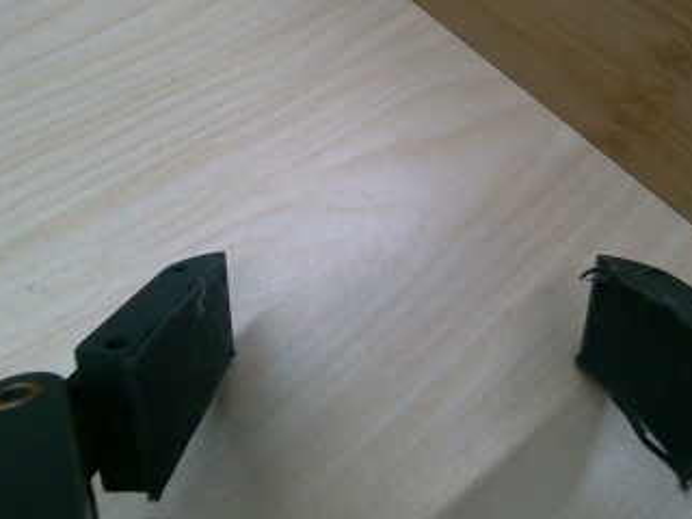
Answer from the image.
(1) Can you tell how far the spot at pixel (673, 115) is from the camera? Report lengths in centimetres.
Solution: 10.2 centimetres from the camera.
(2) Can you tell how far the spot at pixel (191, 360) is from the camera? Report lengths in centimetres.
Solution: 7.6 centimetres from the camera.
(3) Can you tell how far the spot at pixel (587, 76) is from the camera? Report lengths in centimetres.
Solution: 11.6 centimetres from the camera.
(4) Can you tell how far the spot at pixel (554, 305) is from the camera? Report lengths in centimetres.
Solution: 10.5 centimetres from the camera.
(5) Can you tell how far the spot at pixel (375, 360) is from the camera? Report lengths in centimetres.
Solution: 10.1 centimetres from the camera.
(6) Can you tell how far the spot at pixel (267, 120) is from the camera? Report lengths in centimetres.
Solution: 13.6 centimetres from the camera.
